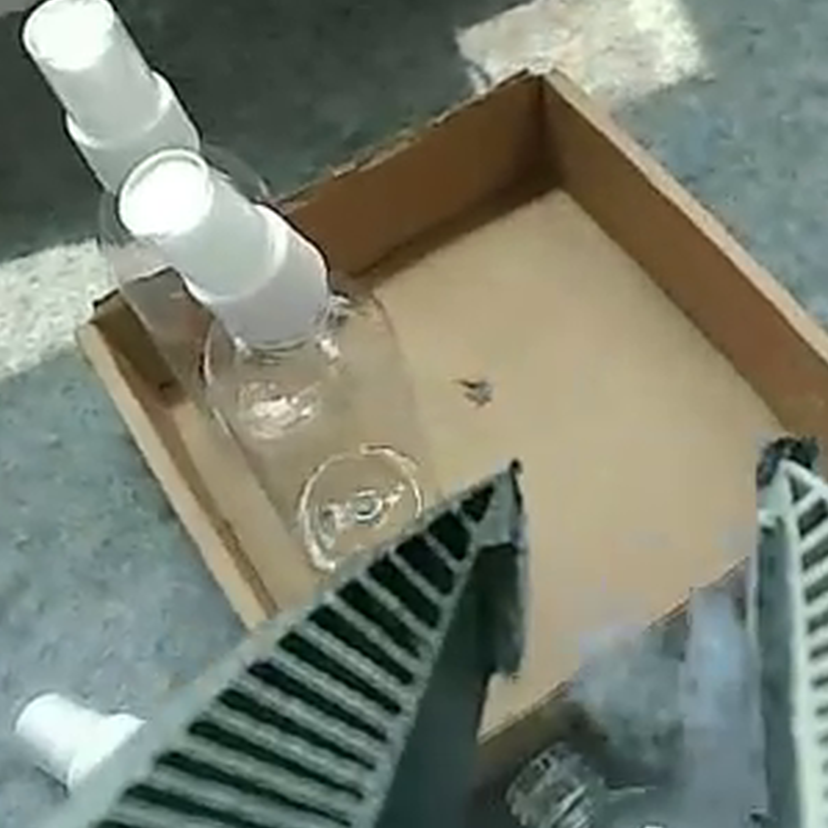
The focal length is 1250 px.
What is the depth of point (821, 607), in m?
0.11
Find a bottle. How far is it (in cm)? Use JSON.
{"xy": [300, 364], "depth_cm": 25.5}
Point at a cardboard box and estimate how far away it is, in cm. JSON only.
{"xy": [591, 333], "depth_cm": 36.1}
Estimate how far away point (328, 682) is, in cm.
10.1
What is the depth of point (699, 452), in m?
0.34
